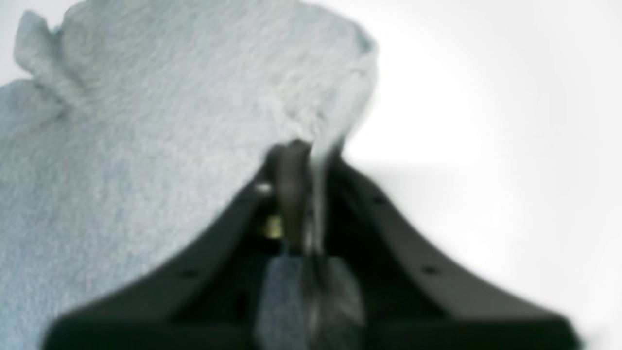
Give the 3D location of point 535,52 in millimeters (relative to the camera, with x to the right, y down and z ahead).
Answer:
(105, -58, 124)

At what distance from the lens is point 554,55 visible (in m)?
0.12

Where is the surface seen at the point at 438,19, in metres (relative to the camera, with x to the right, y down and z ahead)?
(0.065, -0.082, 0.140)

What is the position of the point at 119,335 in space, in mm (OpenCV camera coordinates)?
(-28, 23, 38)

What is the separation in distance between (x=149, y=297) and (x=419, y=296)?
52mm

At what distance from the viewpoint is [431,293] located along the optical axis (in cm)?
5.0

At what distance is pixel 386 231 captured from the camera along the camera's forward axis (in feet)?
0.23

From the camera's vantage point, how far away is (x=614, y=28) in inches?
4.57

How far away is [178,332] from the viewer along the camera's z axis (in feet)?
0.12

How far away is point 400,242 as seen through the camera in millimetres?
67

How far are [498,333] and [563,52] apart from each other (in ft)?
0.47

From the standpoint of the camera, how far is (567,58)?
0.12 m

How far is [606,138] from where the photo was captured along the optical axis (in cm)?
11.1

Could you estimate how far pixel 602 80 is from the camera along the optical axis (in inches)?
4.51
